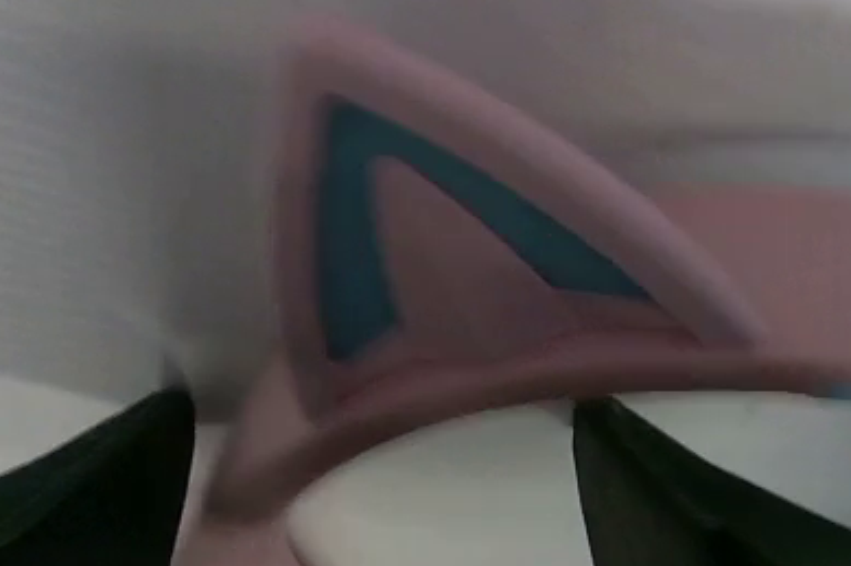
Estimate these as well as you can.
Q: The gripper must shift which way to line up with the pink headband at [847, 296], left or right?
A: Right.
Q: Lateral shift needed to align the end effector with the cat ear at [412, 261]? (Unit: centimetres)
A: Right by 0.5 cm.
